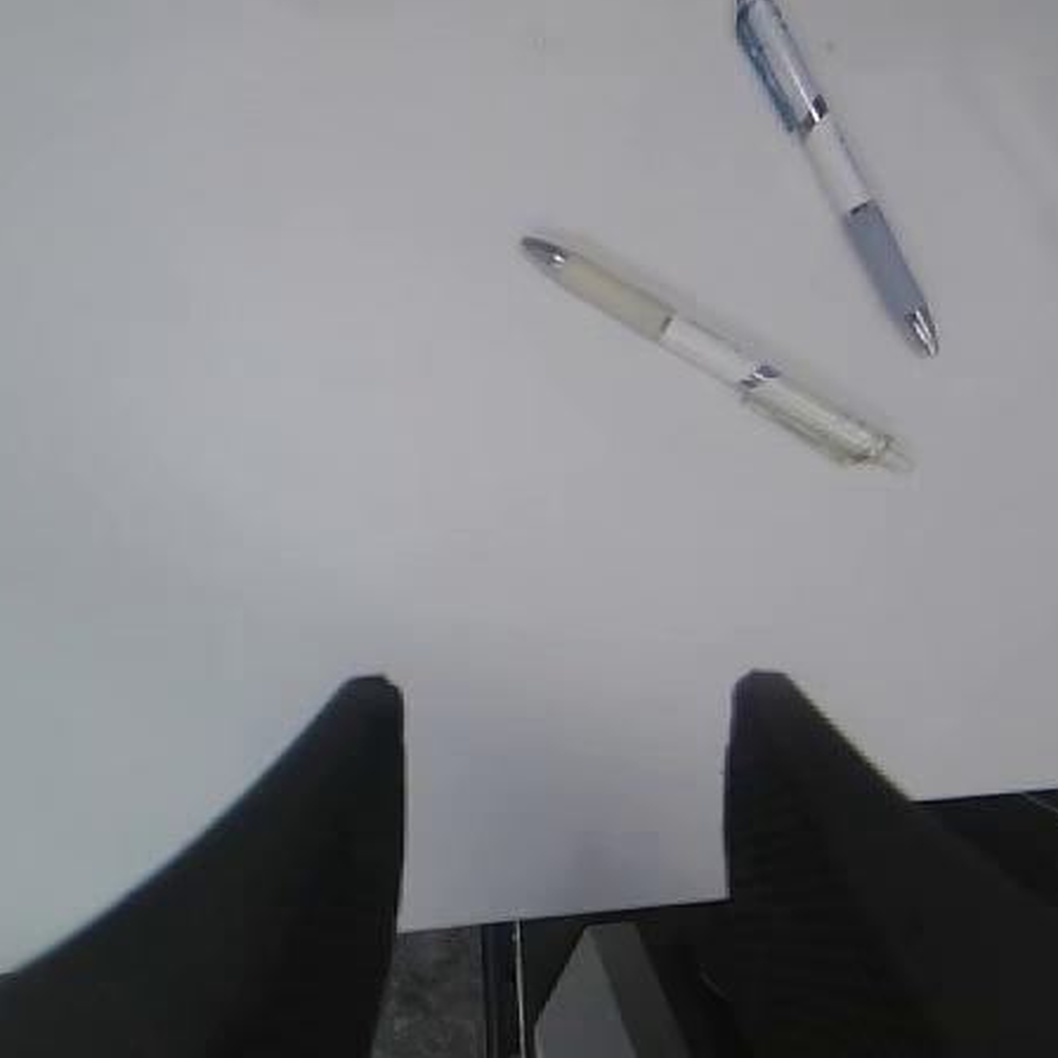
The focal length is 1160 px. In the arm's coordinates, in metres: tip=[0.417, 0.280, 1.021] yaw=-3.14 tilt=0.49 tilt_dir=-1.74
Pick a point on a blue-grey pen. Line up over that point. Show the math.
Blue-grey pen: at (763, 31)
Going straight down, the gripper lands at: (485, 643)
Error right in the picture ~ 0.089 m
Error up in the picture ~ 0.203 m
Picture right, in the arm's axes = (cos(yaw), sin(yaw)) = (cos(-3.14), sin(-3.14)) = (-1.000, -0.002)
Picture up, in the arm's axes = (-sin(yaw), cos(yaw)) = (0.002, -1.000)
Move = error right * picture right + error up * picture up = 0.089 * (-1.000, -0.002) + 0.203 * (0.002, -1.000) = (-0.089, -0.203) m
Goal = tip + move = (0.417, 0.280) + (-0.089, -0.203) = (0.328, 0.077) m
Length of the move = sqrt((-0.089)**2 + (-0.203)**2) = 0.222 m
Lined up to begin with (within 0.02 m)? 0.222 >= 0.02, so no
